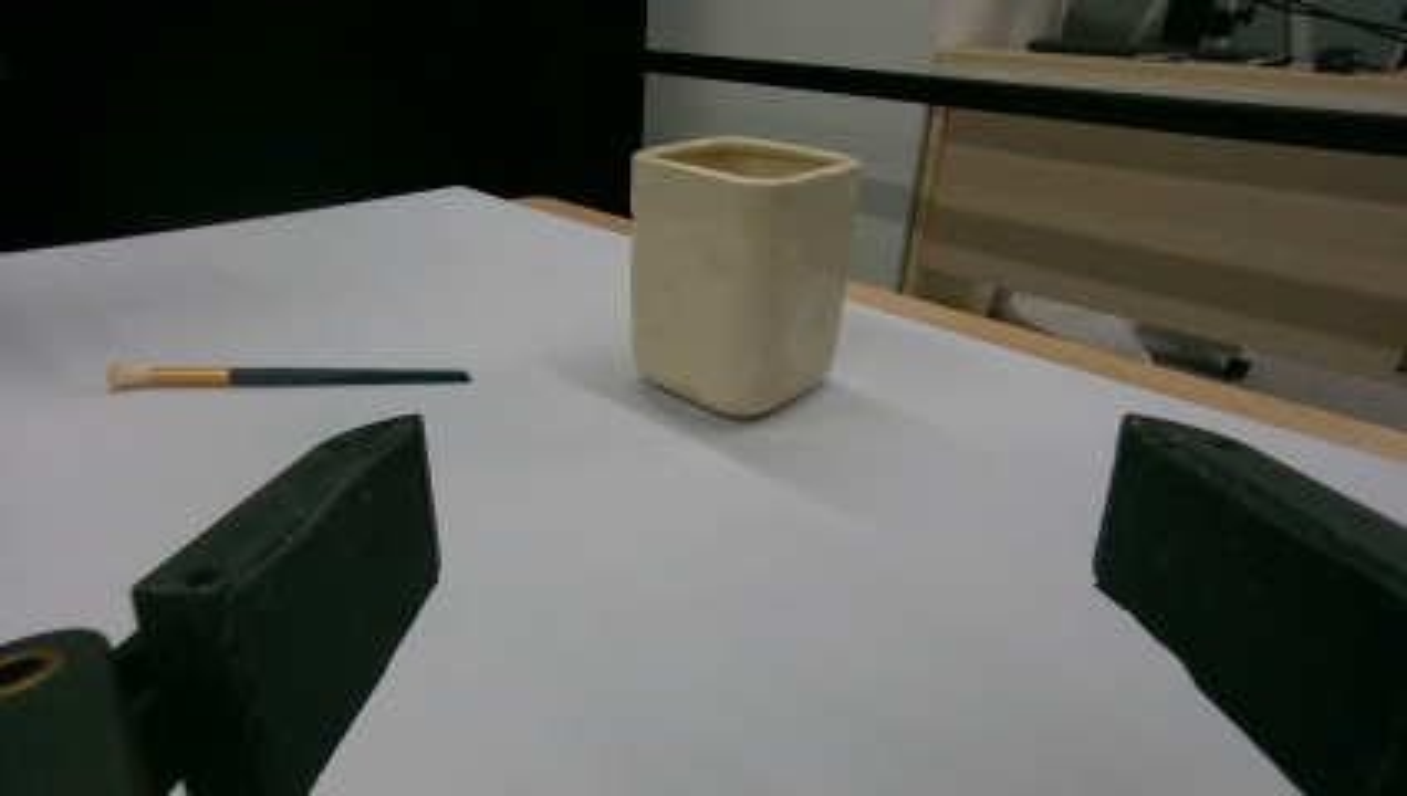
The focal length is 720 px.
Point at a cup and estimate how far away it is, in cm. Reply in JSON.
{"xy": [741, 200], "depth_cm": 27.2}
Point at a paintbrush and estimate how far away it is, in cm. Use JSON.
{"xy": [131, 376], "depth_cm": 32.6}
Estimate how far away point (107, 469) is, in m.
0.27
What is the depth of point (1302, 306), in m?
1.15
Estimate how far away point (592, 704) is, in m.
0.19
